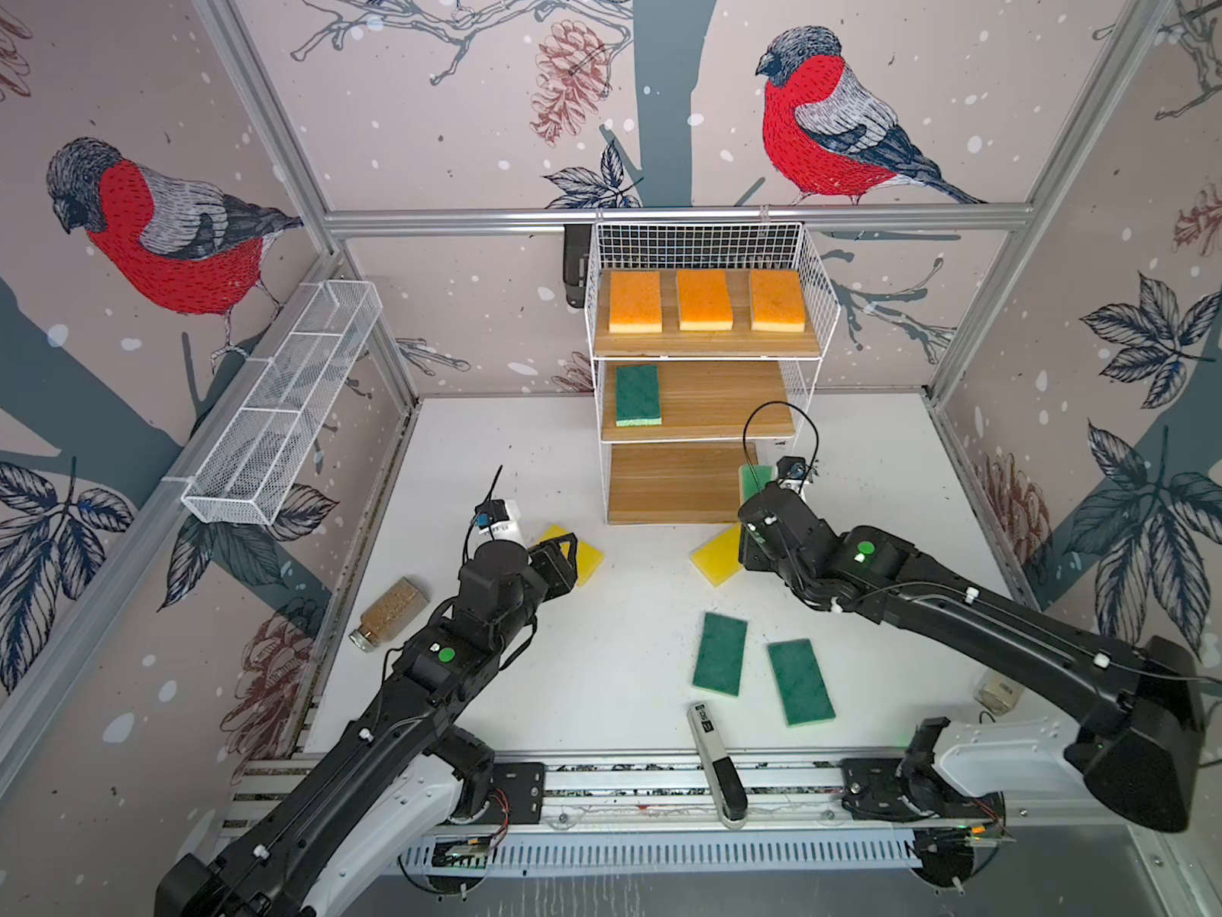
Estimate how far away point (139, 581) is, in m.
0.579
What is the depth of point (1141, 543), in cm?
74.9
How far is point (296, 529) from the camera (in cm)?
89.7
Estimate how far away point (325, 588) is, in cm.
97.3
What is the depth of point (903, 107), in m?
0.845
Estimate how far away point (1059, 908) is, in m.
0.672
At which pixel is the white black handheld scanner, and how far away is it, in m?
(730, 799), 0.693 m
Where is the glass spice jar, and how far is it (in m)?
(399, 606), 0.878 m
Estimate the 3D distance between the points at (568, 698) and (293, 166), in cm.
92.1
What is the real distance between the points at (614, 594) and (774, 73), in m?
0.848
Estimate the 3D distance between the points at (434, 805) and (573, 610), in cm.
36.1
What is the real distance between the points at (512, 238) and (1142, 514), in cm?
104.9
